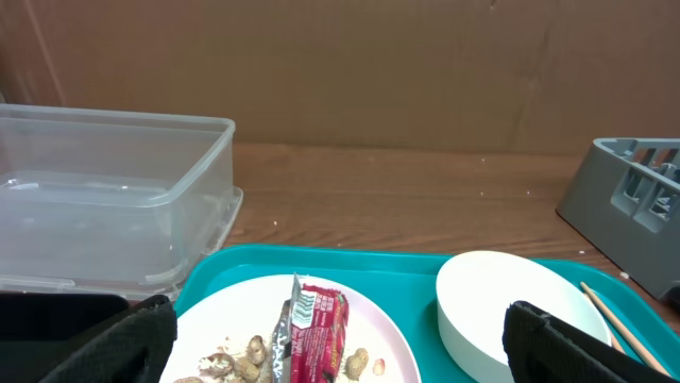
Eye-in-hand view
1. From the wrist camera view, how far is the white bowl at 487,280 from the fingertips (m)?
0.259
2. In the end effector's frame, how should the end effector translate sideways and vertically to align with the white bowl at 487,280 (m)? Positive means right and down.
[0.133, 0.137]
